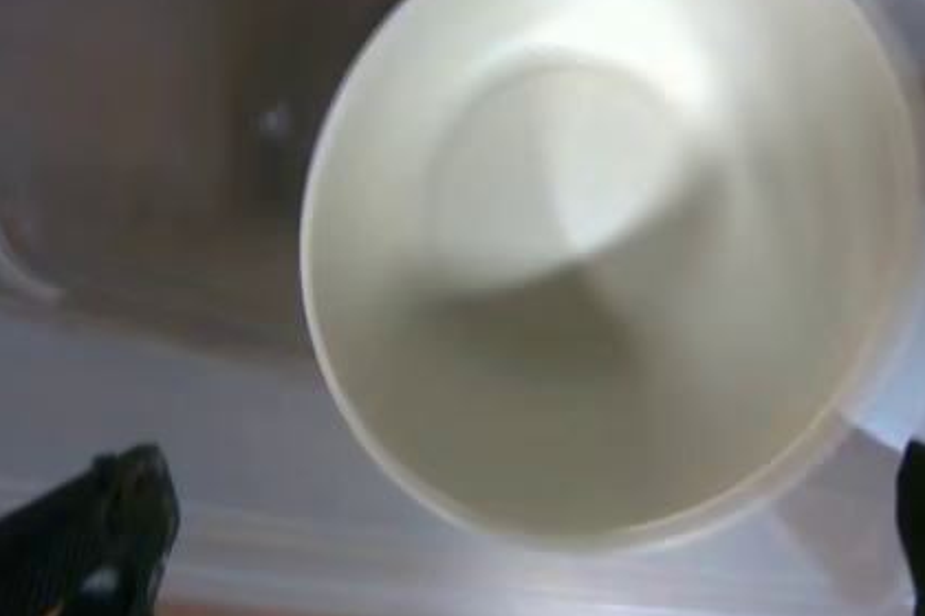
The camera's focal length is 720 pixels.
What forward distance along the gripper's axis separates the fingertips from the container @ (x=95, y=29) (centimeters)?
~14.5cm
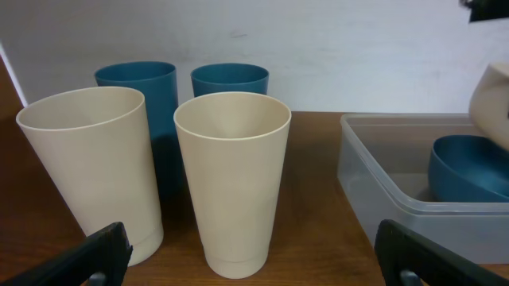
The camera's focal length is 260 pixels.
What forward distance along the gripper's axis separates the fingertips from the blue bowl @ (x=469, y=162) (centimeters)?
~25.6cm
